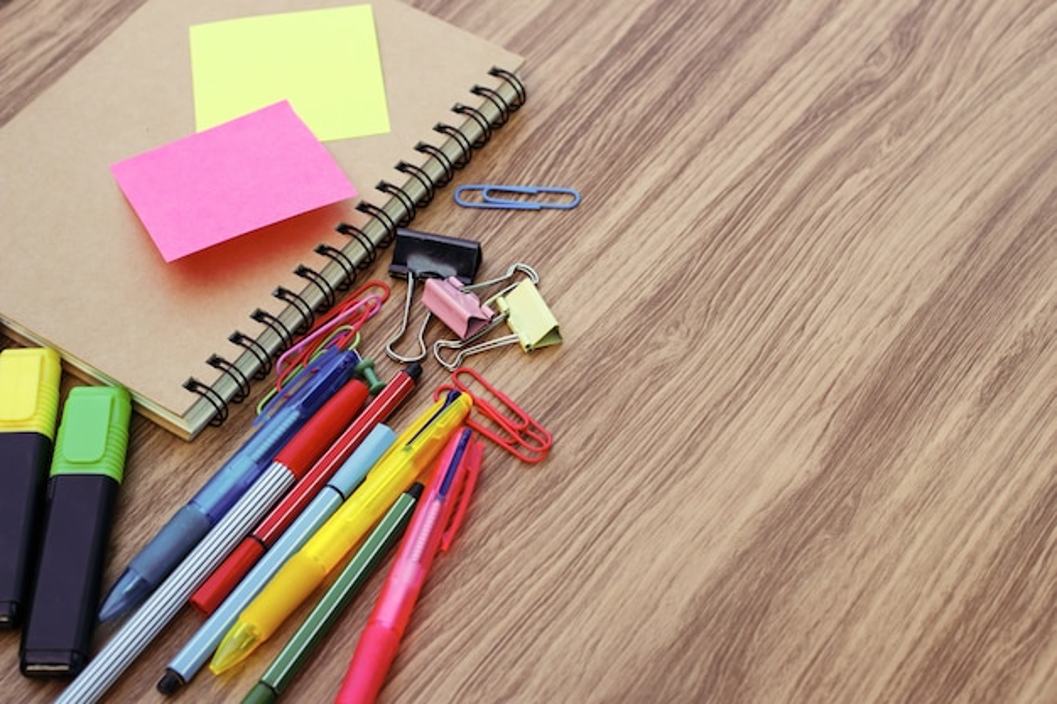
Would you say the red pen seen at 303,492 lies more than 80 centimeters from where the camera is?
no

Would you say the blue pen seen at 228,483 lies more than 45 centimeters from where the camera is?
yes

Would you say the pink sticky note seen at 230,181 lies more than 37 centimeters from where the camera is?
yes

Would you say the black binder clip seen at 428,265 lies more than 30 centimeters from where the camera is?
yes

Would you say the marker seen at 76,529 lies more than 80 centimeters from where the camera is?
no

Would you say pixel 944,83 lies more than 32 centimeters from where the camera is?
yes

